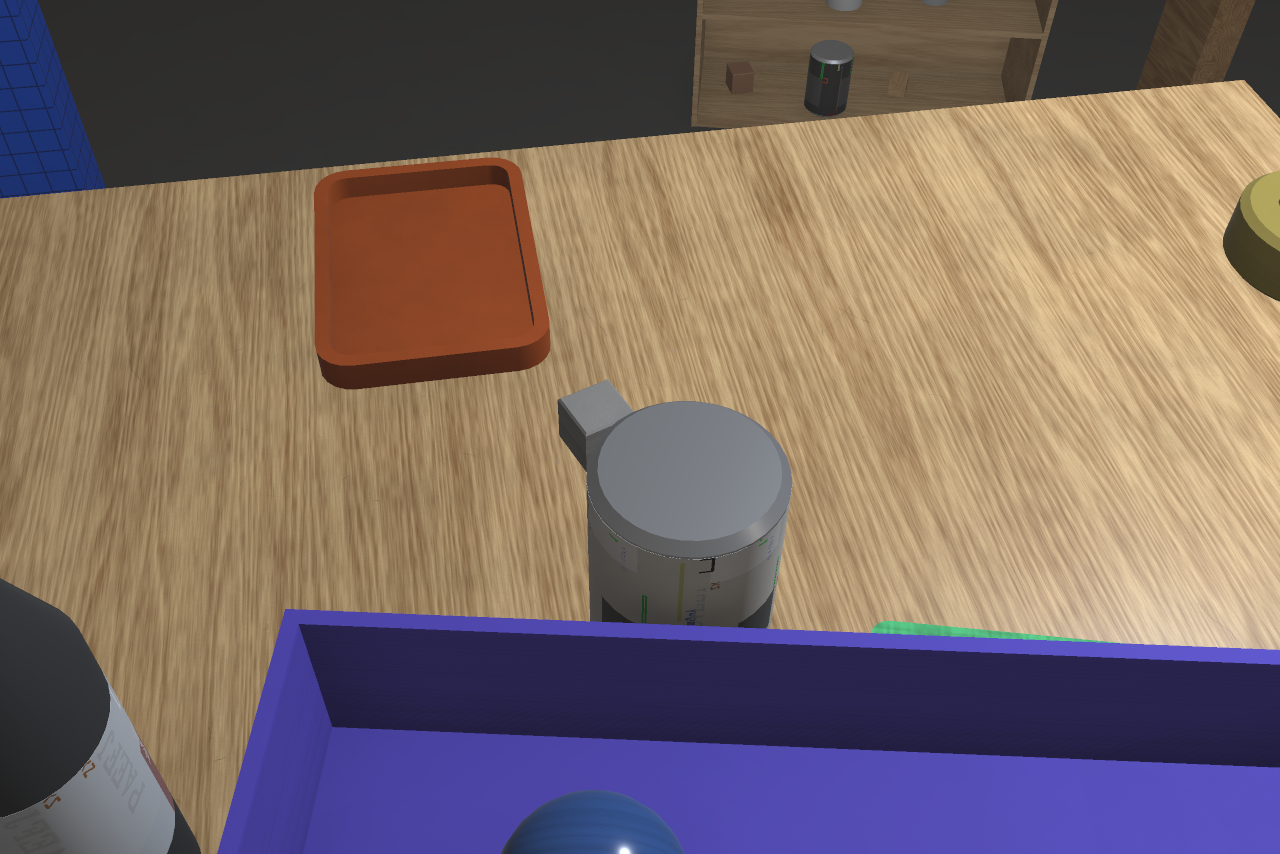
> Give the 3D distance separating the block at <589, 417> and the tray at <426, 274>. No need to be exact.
about 160 millimeters
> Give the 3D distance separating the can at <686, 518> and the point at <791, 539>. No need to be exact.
about 144 millimeters
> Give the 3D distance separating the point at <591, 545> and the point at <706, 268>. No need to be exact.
about 270 millimeters
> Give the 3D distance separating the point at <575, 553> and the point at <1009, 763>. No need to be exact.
about 201 millimeters
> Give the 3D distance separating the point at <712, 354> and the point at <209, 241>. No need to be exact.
about 292 millimeters
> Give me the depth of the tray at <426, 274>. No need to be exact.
about 684 millimeters
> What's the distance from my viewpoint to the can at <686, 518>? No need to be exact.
about 434 millimeters
